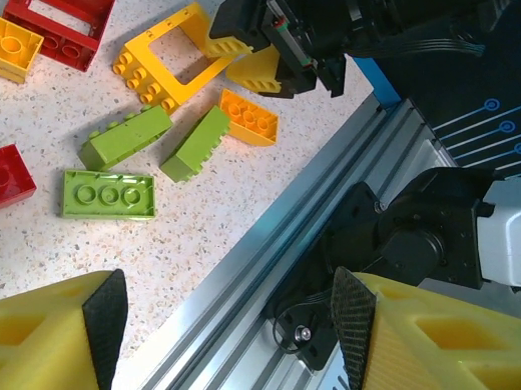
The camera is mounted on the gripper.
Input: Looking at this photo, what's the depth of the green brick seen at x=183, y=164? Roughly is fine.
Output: 0.29 m
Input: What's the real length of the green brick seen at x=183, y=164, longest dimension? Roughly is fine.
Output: 0.07 m
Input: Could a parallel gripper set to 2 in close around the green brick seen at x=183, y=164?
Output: yes
